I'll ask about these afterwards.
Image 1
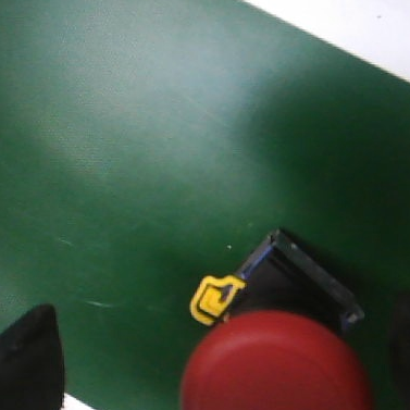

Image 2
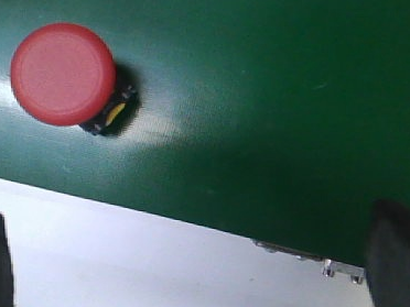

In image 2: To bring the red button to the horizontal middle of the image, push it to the right.
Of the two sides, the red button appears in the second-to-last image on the right.
